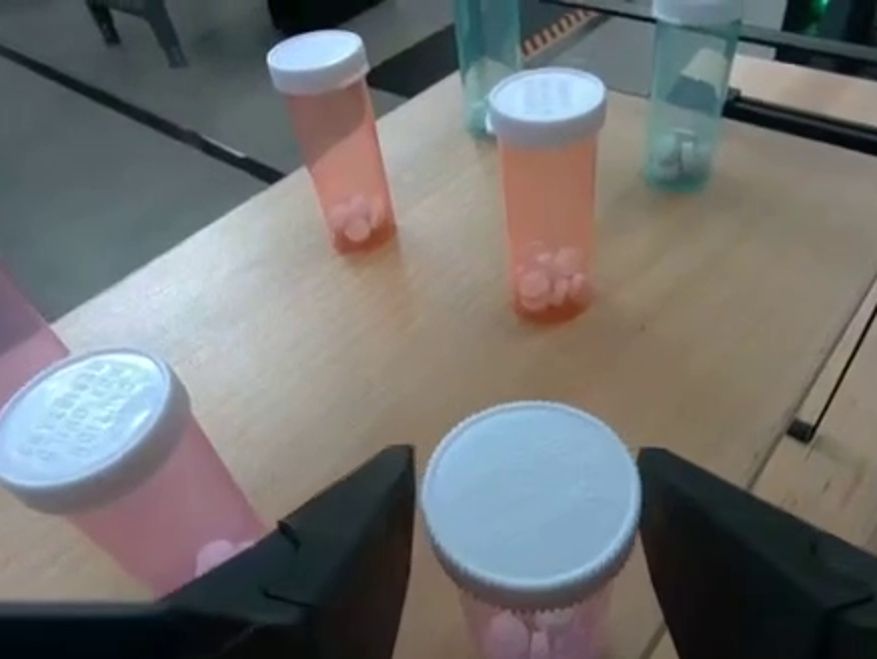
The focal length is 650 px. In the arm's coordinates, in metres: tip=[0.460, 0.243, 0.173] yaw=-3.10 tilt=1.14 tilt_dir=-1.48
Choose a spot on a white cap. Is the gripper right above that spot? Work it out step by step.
White cap: pixel (531, 491)
Spot straight below the gripper: (546, 574)
Gap right in the picture ≈ -0.002 m
Gap up in the picture ≈ -0.018 m, ignoring height (the point only appears above the landing spot because of the viewpoint)
Picture right, in the arm's axes = (cos(yaw), sin(yaw)) = (cos(-3.10), sin(-3.10)) = (-0.999, -0.042)
Picture up, in the arm's axes = (-sin(yaw), cos(yaw)) = (0.042, -0.999)
Move = gap right · picture right + gap up · picture up = -0.002 · (-0.999, -0.042) + (-0.018) · (0.042, -0.999) = (0.001, 0.018) m
Target = tip + move = (0.460, 0.243) + (0.001, 0.018) = (0.461, 0.261) m
Length of the move = √(0.001² + 0.018²) = 0.018 m
Lined up (within 0.02 m)? 0.018 < 0.02, so yes
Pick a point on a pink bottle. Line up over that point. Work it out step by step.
Pink bottle: pixel (531, 531)
Spot straight below the gripper: (546, 574)
Gap right in the picture ≈ -0.002 m
Gap up in the picture ≈ -0.024 m, ignoring height (the point only appears above the landing spot because of the viewpoint)
Picture right, in the arm's axes = (cos(yaw), sin(yaw)) = (cos(-3.10), sin(-3.10)) = (-0.999, -0.042)
Picture up, in the arm's axes = (-sin(yaw), cos(yaw)) = (0.042, -0.999)
Move = gap right · picture right + gap up · picture up = -0.002 · (-0.999, -0.042) + (-0.024) · (0.042, -0.999) = (0.001, 0.024) m
Target = tip + move = (0.460, 0.243) + (0.001, 0.024) = (0.461, 0.267) m
Length of the move = √(0.001² + 0.024²) = 0.024 m
Lined up already (within 0.02 m)? 0.024 ≥ 0.02, so no
